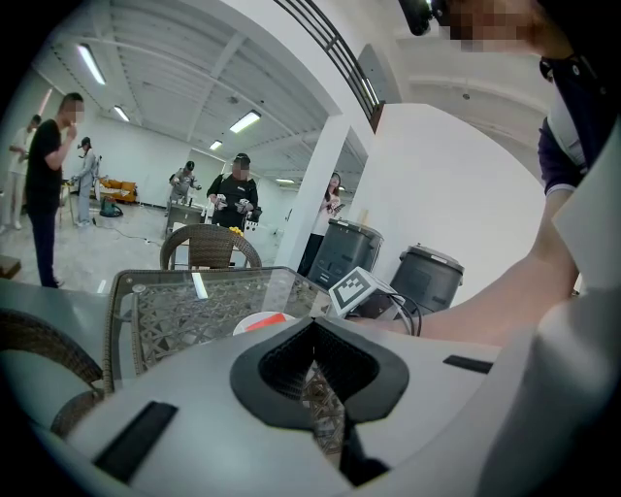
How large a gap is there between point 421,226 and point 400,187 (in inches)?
24.96

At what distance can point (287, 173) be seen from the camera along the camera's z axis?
15.432 feet

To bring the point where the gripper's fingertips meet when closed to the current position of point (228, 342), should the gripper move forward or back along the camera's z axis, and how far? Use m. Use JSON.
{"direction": "back", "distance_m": 0.038}

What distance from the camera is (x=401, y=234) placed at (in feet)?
5.975

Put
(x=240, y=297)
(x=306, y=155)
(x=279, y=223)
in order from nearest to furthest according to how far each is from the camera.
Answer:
(x=240, y=297)
(x=306, y=155)
(x=279, y=223)

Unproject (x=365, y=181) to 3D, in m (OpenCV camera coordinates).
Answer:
(0.850, -1.071, 2.162)

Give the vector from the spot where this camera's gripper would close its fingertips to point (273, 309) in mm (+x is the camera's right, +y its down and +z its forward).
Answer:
(-113, 113, 260)

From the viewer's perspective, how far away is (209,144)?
126.87 inches

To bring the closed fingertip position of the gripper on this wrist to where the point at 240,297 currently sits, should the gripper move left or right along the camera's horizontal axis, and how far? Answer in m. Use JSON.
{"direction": "left", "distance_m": 0.202}

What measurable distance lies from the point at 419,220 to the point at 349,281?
6.724 ft

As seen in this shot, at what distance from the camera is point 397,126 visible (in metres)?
1.825

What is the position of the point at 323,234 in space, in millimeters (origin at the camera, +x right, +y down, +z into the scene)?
(148, -173, 1911)

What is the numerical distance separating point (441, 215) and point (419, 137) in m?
1.291

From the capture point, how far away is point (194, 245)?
70.9cm

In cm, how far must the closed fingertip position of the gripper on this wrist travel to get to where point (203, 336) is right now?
25.0

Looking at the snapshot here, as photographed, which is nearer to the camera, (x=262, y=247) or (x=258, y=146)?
(x=258, y=146)

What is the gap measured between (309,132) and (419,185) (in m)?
2.111

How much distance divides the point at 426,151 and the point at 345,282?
2.568m

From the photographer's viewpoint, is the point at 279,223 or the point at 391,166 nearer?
the point at 391,166

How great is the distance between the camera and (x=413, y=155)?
5.590 feet

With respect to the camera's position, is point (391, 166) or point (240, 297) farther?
point (391, 166)

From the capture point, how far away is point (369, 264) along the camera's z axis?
1.453 metres

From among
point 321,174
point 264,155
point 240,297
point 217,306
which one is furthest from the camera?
point 264,155

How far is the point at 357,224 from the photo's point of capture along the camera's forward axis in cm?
138.6

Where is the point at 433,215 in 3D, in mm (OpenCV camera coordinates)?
(1581, -414, 1579)

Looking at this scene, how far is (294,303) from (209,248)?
2.241 ft

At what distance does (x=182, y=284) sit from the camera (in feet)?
0.954
